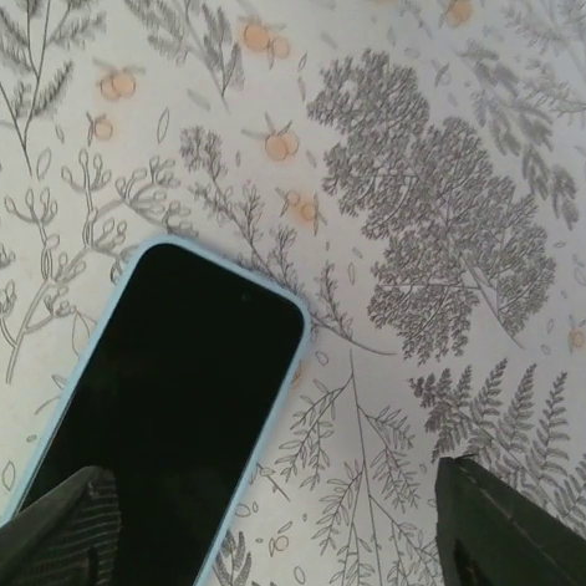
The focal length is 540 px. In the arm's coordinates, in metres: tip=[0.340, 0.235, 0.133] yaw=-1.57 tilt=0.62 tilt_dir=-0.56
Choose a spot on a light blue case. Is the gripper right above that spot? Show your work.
Light blue case: at (305, 334)
Where the gripper would land: (181, 415)
Gap right in the picture ≈ 0.049 m
Gap up in the picture ≈ 0.030 m
Picture right, in the arm's axes = (cos(yaw), sin(yaw)) = (cos(-1.57), sin(-1.57)) = (0.001, -1.000)
Picture up, in the arm's axes = (-sin(yaw), cos(yaw)) = (1.000, 0.001)
Move = gap right * picture right + gap up * picture up = 0.049 * (0.001, -1.000) + 0.030 * (1.000, 0.001) = (0.030, -0.049) m
New position = tip + move = (0.340, 0.235) + (0.030, -0.049) = (0.370, 0.186) m
Length of the move = sqrt(0.030^2 + (-0.049)^2) = 0.057 m
Lined up (within 0.02 m)? 0.057 >= 0.02, so no
